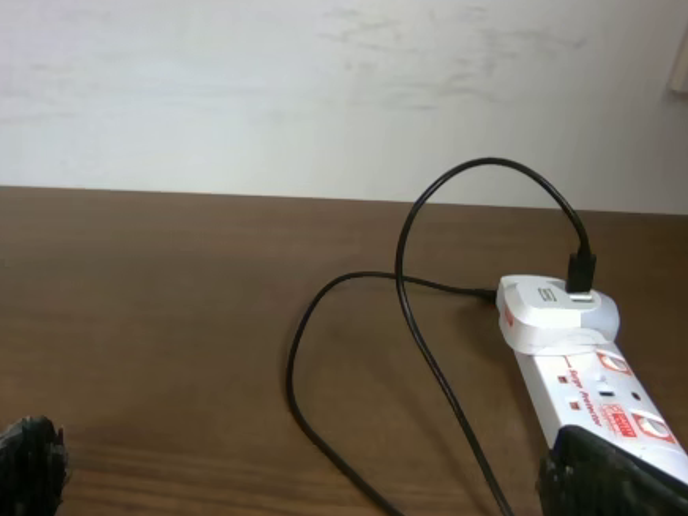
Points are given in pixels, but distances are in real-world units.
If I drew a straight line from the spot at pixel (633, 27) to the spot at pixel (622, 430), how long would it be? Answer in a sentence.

The segment joining the spot at pixel (633, 27) and the spot at pixel (622, 430) has a length of 430 millimetres.

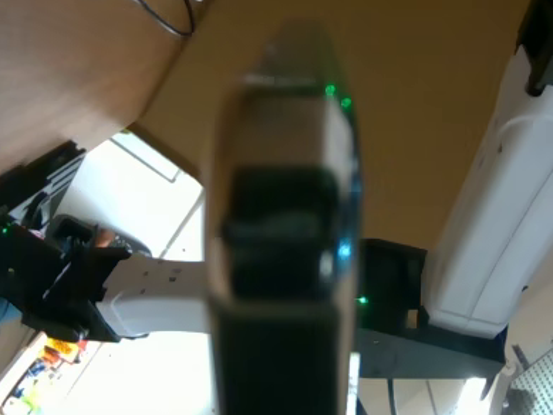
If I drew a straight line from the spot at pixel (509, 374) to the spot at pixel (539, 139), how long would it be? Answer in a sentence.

The segment joining the spot at pixel (509, 374) and the spot at pixel (539, 139) has a length of 2847 millimetres.

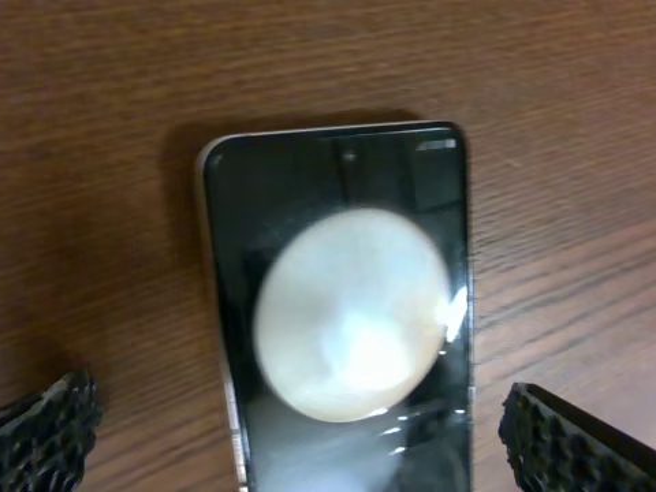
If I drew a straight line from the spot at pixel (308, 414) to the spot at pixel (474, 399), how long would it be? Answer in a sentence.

The segment joining the spot at pixel (308, 414) and the spot at pixel (474, 399) has a length of 63 millimetres.

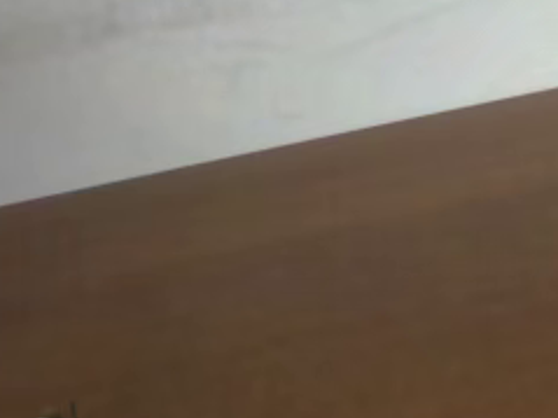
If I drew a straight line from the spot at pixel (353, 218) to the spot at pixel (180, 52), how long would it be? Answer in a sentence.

The segment joining the spot at pixel (353, 218) and the spot at pixel (180, 52) has a length of 204 millimetres.

